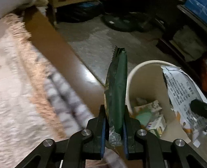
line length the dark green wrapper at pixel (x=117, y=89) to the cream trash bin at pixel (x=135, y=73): 0.243 meters.
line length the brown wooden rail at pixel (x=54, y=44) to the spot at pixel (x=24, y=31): 0.093 meters.
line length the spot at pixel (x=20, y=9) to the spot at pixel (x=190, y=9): 0.950 meters.
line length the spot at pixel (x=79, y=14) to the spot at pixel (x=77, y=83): 0.957 meters.
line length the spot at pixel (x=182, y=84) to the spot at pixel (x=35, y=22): 0.354 meters.
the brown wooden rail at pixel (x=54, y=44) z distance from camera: 0.231 meters.
